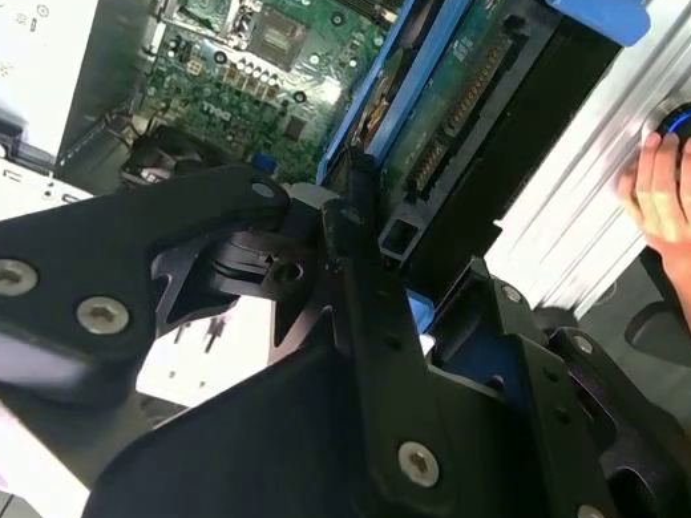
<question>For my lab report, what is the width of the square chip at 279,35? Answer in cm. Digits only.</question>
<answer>4</answer>
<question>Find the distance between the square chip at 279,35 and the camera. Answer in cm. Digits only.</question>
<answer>44</answer>
